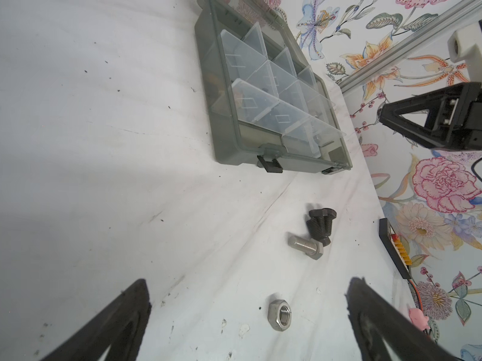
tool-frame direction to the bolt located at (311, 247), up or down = Down
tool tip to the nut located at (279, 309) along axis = 67 mm
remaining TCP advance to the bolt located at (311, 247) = 141 mm
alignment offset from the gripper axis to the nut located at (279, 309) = Right: 32 mm, down: 122 mm
